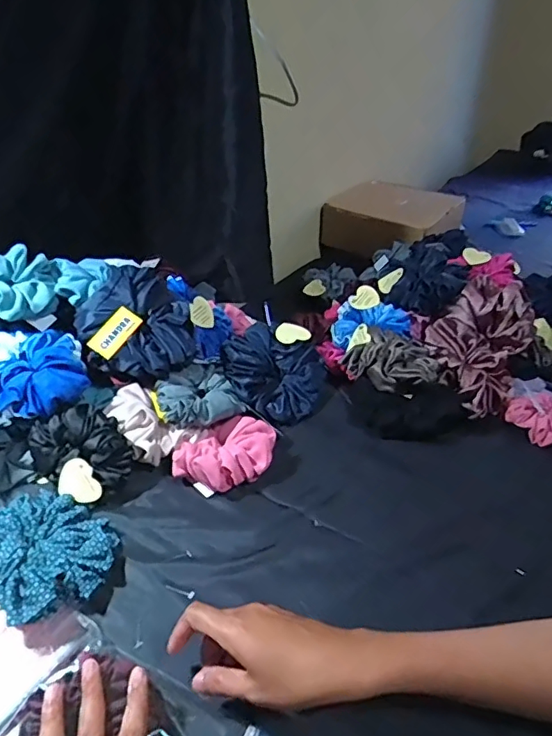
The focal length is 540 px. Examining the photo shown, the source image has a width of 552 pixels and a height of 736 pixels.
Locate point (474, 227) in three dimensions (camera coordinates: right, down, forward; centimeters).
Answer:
(58.0, -40.9, 156.5)

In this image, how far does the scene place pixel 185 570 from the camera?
1.658 feet

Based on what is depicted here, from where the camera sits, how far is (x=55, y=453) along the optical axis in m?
0.560

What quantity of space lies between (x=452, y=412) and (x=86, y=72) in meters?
0.655

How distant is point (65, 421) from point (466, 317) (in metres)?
0.535

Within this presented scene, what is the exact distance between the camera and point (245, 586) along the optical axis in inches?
19.45

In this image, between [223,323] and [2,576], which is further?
[223,323]

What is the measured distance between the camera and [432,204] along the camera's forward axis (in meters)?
1.282

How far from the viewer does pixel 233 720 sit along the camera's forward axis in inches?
15.58

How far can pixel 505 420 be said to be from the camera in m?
0.690

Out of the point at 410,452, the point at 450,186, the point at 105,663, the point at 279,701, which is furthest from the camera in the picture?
the point at 450,186

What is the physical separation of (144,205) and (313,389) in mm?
404

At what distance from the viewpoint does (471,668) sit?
0.363 m

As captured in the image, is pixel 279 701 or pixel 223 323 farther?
pixel 223 323

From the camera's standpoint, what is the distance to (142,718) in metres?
0.371

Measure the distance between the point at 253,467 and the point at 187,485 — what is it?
77mm

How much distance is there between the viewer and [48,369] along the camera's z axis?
56.4 cm

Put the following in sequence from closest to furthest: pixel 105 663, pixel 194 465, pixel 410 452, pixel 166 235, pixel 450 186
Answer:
pixel 105 663, pixel 194 465, pixel 410 452, pixel 166 235, pixel 450 186

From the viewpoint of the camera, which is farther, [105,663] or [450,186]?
[450,186]

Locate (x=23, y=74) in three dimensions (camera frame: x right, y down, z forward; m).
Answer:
(-0.333, -0.386, 0.706)

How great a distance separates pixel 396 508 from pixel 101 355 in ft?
1.182

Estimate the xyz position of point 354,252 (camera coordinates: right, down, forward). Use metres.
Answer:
(0.190, -0.277, 1.291)

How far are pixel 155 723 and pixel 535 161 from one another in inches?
91.53
